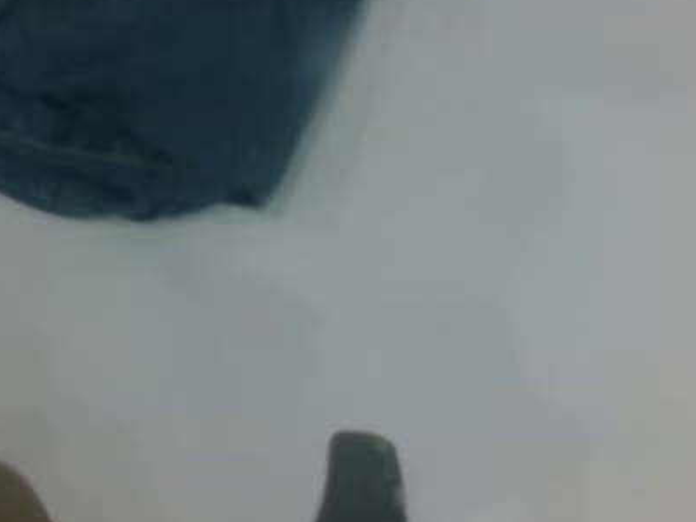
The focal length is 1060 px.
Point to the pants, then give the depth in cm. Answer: (x=148, y=2), 56.1 centimeters
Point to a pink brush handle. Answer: No pink brush handle in view, so I can't say.
